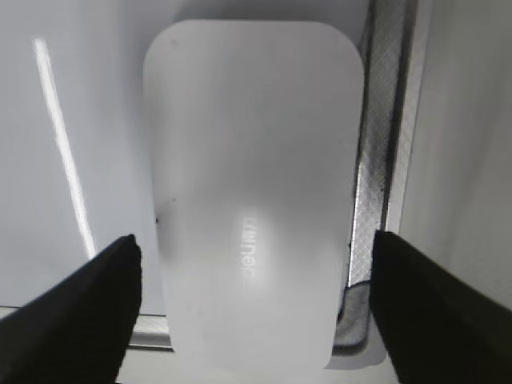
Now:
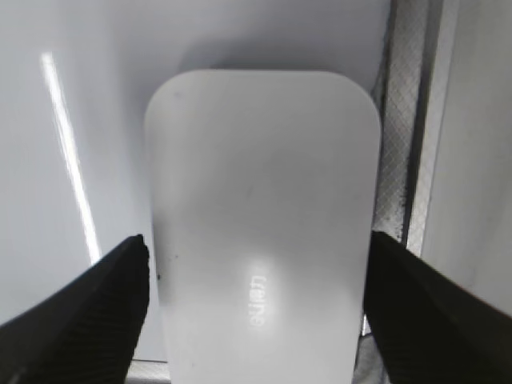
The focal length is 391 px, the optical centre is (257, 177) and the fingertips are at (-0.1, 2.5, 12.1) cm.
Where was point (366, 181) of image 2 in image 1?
[350, 127]
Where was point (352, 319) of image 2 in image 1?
[336, 273]
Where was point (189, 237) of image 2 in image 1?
[185, 183]
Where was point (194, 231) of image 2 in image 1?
[190, 177]
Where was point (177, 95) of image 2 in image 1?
[174, 45]
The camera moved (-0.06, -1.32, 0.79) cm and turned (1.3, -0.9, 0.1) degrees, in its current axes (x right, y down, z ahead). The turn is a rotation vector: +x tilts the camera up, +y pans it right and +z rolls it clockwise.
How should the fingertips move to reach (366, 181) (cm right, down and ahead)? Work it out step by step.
Match in image 1: (350, 127)
Lens distortion: small
Without the rotation = (350, 127) rotated by (-1.3, 0.9, -0.1) degrees = (356, 136)
Disparity in y = 136 - 181 = -45 px
Pixels from centre = 136 - 177 = -41 px
Depth = (focal length × move down - pixels from centre × move ahead) / disparity = (391 × (-1.32) - (-41) × 0.79) / (-45) = (-516.12 - (-32.39)) / (-45) = -483.73 / (-45) = 10.7 cm
Right of the camera = (x - centre x) × depth / focal length = (366 - 257) × 10.7 / 391 = 3.0 cm
Down from the camera = (y - centre y) × depth / focal length = (181 - 177) × 10.7 / 391 = 0.1 cm
From the fingertips = (right, down, depth) - fingertips = (3.0, 0.1, 10.7) - (-0.1, 2.5, 12.1) = (3.1, -2.4, -1.4) cm
Between the fingers? no
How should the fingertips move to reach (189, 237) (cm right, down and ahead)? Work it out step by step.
Match in image 1: (185, 183)
Lens distortion: small
Without the rotation = (185, 183) rotated by (-1.3, 0.9, -0.1) degrees = (191, 192)
Disparity in y = 192 - 237 = -45 px
Pixels from centre = 192 - 177 = 15 px
Depth = (focal length × move down - pixels from centre × move ahead) / disparity = (391 × (-1.32) - 15 × 0.79) / (-45) = (-516.12 - 11.85) / (-45) = -527.97 / (-45) = 11.7 cm
Right of the camera = (x - centre x) × depth / focal length = (189 - 257) × 11.7 / 391 = -2.0 cm
Down from the camera = (y - centre y) × depth / focal length = (237 - 177) × 11.7 / 391 = 1.8 cm
From the fingertips = (right, down, depth) - fingertips = (-2.0, 1.8, 11.7) - (-0.1, 2.5, 12.1) = (-1.9, -0.7, -0.4) cm
Between the fingers? yes
